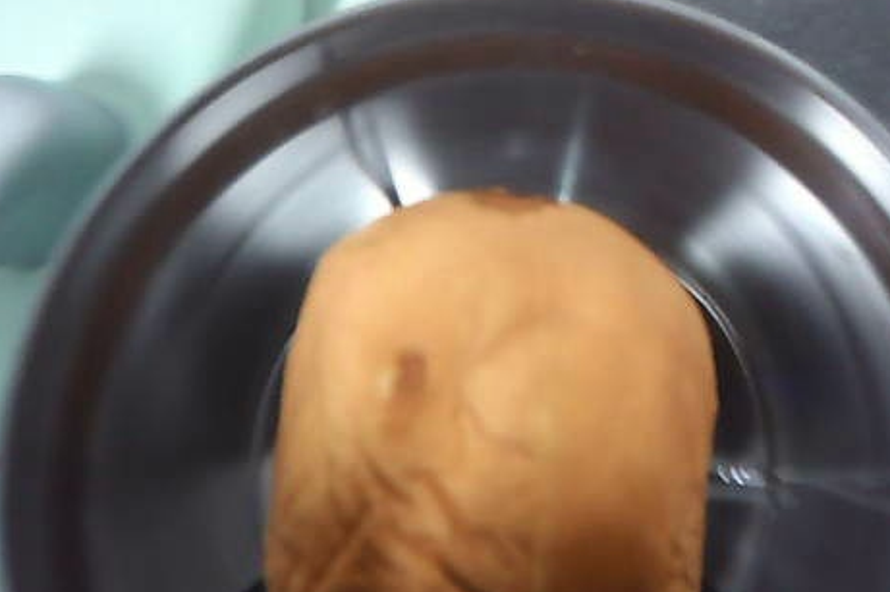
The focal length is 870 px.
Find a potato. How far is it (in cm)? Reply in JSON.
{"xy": [493, 546], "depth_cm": 7.4}
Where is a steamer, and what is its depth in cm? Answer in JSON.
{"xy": [840, 294], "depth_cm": 13.3}
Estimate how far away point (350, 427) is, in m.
0.08
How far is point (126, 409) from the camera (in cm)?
13.8
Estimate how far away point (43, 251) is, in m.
0.17
